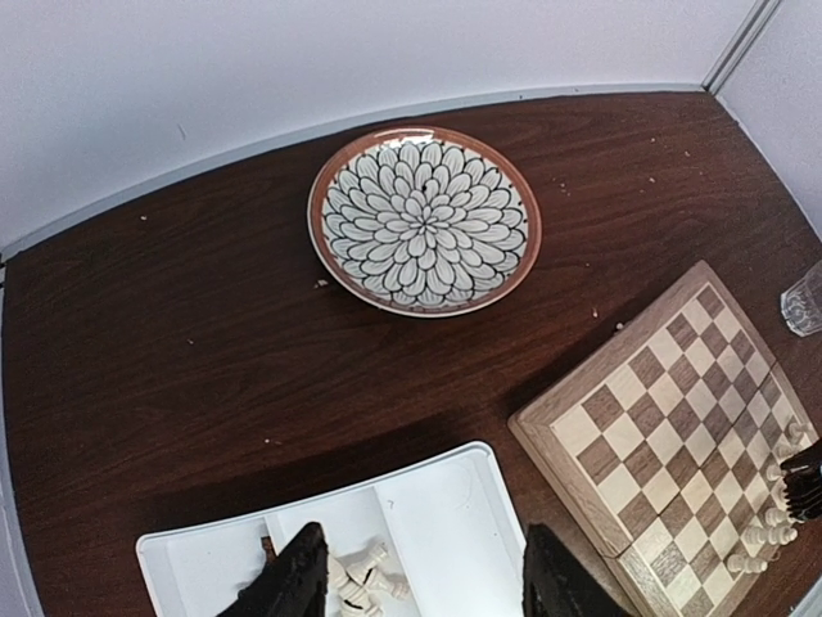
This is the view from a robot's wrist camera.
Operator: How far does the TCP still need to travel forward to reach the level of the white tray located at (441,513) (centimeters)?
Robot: It's 15.4cm.
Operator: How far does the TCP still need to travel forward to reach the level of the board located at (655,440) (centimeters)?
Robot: It's 18.9cm.
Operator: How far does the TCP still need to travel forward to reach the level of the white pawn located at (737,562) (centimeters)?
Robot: It's 10.0cm.
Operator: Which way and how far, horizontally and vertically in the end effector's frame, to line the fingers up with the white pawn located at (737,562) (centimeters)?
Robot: To center the white pawn located at (737,562) on the tool axis, the gripper moves 27.7cm to the right and 22.0cm down.
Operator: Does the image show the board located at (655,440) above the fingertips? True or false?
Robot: True.
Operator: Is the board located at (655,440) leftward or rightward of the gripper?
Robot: Right, judging by the image.
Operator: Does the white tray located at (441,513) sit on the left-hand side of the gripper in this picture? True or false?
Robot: False
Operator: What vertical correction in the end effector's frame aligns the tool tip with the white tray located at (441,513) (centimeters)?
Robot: The gripper's vertical error to the white tray located at (441,513), expressed in its own frame, is 17.0cm down.
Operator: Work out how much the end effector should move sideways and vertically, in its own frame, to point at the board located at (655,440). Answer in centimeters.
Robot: The sideways and vertical offset from the gripper's axis to the board located at (655,440) is 19.3cm to the right and 13.6cm down.
